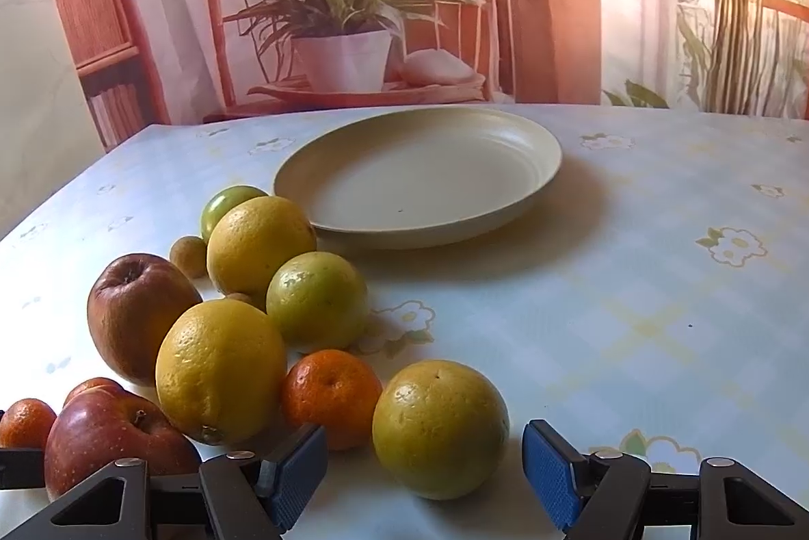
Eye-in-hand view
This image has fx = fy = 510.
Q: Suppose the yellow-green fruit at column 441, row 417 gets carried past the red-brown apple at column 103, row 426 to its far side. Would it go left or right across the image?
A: left
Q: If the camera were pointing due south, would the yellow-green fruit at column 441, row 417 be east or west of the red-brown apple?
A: west
